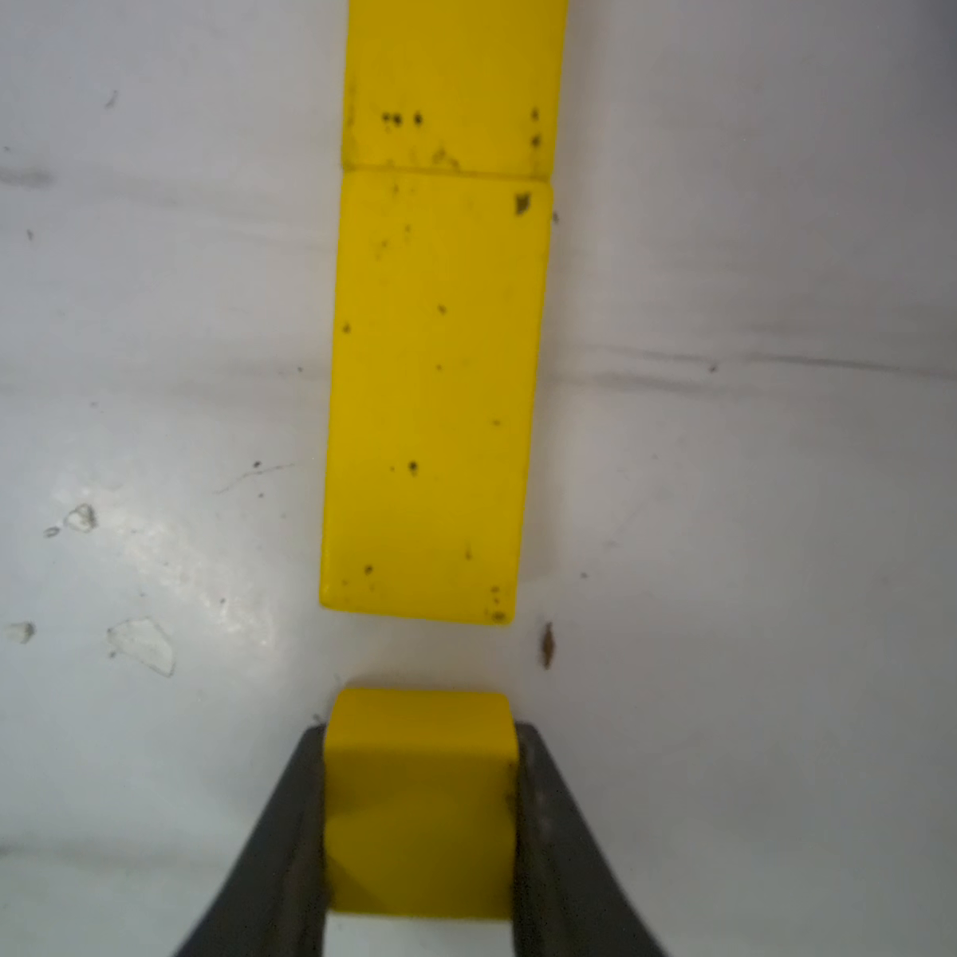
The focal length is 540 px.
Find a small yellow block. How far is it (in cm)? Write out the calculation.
Position in the image: (450, 104)
Opposite edges: (345, 79), (559, 89)
Size in pixels = √((559 - 345)² + (89 - 79)²) = 214 px
True size ≈ 2.9 cm
Distance from the camera = focal length × true size / size in pixels = 540 × 2.9 / 214 = 7.3 cm
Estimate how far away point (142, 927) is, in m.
0.10
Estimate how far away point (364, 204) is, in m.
0.07
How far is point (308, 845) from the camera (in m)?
0.07
